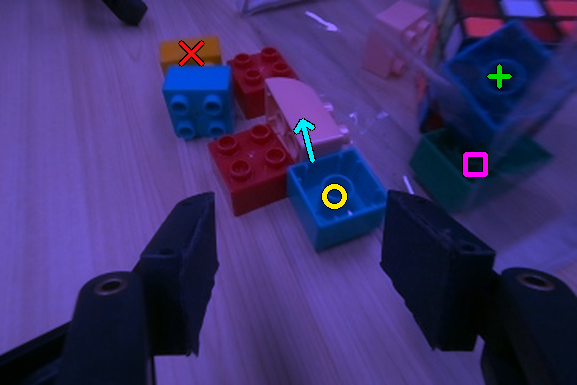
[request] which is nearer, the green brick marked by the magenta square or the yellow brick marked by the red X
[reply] the green brick
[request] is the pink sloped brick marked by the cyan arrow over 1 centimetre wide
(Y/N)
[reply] Y
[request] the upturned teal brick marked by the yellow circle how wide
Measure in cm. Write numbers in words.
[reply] three centimetres
